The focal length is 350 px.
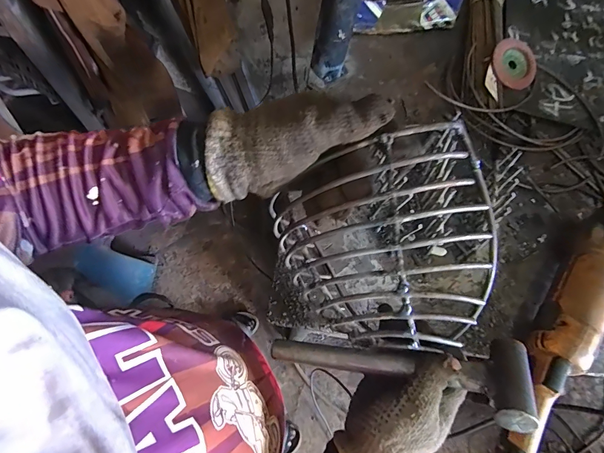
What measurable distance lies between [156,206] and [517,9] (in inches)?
29.97

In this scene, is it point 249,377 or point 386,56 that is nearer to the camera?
point 249,377

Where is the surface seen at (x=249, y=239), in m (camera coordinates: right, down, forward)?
(-0.212, 0.053, 1.412)

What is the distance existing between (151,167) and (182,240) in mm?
1195

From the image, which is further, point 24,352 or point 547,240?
point 547,240

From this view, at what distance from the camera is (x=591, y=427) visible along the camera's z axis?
1184mm

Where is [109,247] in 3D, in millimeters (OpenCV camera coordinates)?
(-601, 67, 1097)

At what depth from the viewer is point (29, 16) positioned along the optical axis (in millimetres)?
715

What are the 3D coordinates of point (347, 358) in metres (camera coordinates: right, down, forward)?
(0.046, 0.135, 0.357)

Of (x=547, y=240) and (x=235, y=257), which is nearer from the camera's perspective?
(x=547, y=240)

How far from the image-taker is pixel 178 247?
140.0 cm

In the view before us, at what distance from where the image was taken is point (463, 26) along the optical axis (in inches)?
25.35

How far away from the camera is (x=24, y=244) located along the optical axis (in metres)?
0.289

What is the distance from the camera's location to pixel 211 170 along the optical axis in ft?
0.882

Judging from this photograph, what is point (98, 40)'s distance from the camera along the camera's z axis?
2.291 feet

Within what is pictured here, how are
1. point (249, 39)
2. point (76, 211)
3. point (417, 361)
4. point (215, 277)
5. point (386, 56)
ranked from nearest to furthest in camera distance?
point (76, 211), point (417, 361), point (386, 56), point (249, 39), point (215, 277)

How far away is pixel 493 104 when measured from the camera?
0.565 meters

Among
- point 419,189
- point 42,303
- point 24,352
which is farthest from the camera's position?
point 419,189

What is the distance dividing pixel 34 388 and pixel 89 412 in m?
0.029

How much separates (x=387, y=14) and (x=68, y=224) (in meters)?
0.589

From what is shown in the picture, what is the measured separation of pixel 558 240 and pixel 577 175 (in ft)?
0.398

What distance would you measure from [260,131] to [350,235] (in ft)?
0.868

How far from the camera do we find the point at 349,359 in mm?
356
